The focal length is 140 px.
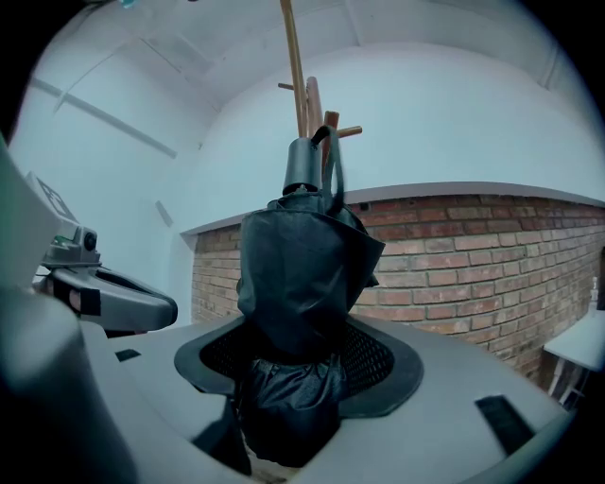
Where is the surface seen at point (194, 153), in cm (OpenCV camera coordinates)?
(-107.1, -88.8, 108.7)

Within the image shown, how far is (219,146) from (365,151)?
3.588 feet

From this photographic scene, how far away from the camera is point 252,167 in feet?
2.14

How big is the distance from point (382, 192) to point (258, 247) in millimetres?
475

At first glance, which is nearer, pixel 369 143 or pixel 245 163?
pixel 369 143

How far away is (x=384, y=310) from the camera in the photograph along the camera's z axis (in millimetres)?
431

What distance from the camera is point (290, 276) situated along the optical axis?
0.223 ft

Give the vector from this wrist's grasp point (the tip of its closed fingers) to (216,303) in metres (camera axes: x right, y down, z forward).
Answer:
(-0.537, 0.340, 0.690)

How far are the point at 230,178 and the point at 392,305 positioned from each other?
0.98 meters

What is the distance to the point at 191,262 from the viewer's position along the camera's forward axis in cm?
100.4

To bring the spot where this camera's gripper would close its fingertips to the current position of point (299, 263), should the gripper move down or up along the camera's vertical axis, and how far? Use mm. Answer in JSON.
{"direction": "up", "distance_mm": 43}

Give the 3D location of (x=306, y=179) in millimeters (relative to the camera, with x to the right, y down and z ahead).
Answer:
(4, -53, 112)

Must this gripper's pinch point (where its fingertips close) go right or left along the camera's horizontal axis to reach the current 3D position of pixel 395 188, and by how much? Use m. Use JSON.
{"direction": "right", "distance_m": 0.299}

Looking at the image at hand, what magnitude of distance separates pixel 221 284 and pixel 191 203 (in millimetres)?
657

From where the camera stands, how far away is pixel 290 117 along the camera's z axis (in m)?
0.63

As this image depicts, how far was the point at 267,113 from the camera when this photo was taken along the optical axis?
745mm

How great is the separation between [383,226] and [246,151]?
0.81 metres

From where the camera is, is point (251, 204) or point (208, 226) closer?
point (251, 204)

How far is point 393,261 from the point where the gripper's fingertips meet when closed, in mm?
480

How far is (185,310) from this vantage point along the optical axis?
89.1cm

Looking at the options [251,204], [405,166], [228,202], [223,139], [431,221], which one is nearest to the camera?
[405,166]

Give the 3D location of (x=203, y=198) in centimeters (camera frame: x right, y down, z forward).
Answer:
(-65.3, -29.1, 82.1)

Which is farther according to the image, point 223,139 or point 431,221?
point 223,139

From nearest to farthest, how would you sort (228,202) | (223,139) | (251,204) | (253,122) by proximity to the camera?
(251,204)
(228,202)
(253,122)
(223,139)

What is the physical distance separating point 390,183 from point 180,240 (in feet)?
4.52

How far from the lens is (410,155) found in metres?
0.36

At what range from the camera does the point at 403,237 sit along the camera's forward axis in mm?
453
